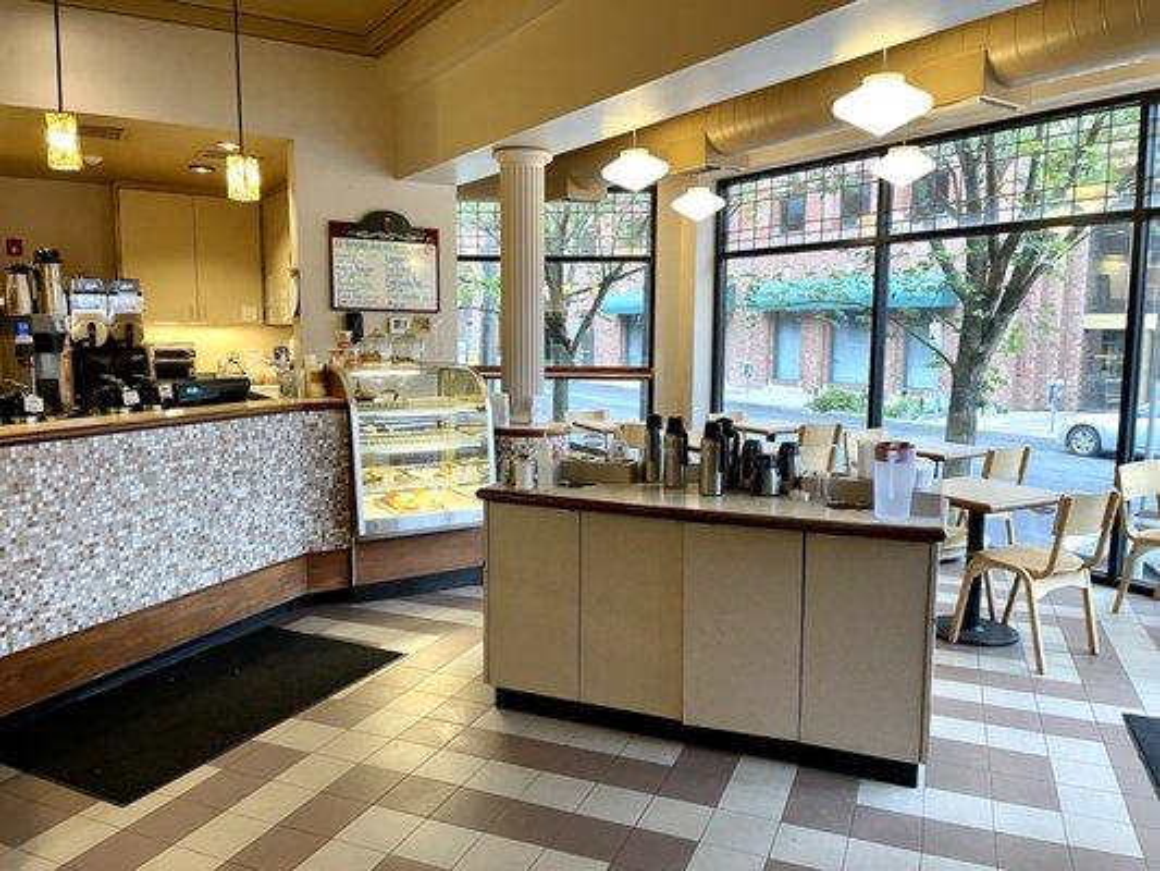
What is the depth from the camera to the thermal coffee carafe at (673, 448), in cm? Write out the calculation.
Opposite edges: (677, 416), (675, 488)
Actual size parallel to the image plane ≈ 32.1 cm
Size in pixels = √((677 − 675)² + (488 − 416)²) = 72 px
Focal length ≈ 850 px
Distance = focal length × actual size / size in pixels = 850 × 32.1 / 72 = 379.0 cm
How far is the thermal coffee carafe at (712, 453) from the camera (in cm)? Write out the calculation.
Opposite edges: (715, 419), (712, 496)
Actual size parallel to the image plane ≈ 32.5 cm
Size in pixels = √((715 − 712)² + (496 − 419)²) = 77 px
Distance = focal length × actual size / size in pixels = 850 × 32.5 / 77 = 358.8 cm
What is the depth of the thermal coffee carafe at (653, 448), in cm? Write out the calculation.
Opposite edges: (654, 412), (653, 483)
Actual size parallel to the image plane ≈ 32.3 cm
Size in pixels = √((654 − 653)² + (483 − 412)²) = 71 px
Distance = focal length × actual size / size in pixels = 850 × 32.3 / 71 = 386.7 cm
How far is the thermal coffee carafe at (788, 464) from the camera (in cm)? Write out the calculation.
Opposite edges: (786, 441), (789, 493)
Actual size parallel to the image plane ≈ 22.1 cm
Size in pixels = √((789 − 786)² + (493 − 441)²) = 52 px
Distance = focal length × actual size / size in pixels = 850 × 22.1 / 52 = 361.2 cm
